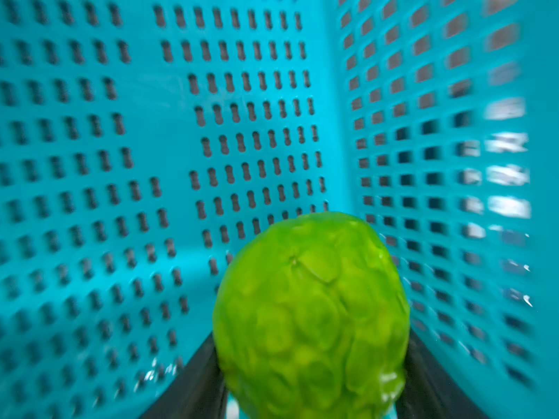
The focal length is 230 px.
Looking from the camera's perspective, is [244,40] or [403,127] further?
[244,40]

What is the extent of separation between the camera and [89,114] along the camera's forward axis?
0.382ft

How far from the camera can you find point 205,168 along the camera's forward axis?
0.426ft

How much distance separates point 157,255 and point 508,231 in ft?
0.511

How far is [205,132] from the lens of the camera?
12.8 centimetres

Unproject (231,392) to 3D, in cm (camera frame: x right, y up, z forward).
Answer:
(-1.4, -5.2, 7.4)

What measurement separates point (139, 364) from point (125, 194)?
0.082 meters

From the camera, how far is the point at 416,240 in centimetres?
11.4

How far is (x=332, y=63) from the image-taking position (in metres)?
0.136

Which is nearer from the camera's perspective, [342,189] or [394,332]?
[394,332]

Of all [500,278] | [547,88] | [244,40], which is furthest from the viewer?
[244,40]

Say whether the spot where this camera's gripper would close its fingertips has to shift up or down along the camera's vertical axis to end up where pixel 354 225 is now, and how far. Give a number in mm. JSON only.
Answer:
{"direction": "up", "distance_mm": 43}

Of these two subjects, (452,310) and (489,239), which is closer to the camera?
(489,239)

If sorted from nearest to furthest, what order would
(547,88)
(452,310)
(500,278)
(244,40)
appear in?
(547,88) → (500,278) → (452,310) → (244,40)

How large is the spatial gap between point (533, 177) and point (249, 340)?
0.101 m

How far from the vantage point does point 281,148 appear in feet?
0.450

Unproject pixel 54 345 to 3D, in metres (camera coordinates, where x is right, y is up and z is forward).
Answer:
(-0.104, -0.059, 0.125)

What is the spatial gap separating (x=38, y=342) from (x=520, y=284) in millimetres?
205

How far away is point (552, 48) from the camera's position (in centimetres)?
5.8

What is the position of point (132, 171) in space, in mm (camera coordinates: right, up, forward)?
(-70, 18, 123)

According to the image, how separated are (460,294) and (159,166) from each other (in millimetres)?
155

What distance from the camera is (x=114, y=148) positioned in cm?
12.0

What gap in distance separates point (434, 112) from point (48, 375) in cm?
20.8

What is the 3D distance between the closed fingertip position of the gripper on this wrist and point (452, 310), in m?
0.072

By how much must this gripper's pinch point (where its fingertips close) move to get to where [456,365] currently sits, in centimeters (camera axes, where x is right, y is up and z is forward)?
(7.6, -2.5, 1.2)

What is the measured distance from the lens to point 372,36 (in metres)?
0.112

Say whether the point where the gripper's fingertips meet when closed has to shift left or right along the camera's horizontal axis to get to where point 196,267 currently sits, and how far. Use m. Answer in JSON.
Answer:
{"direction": "left", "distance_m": 0.055}
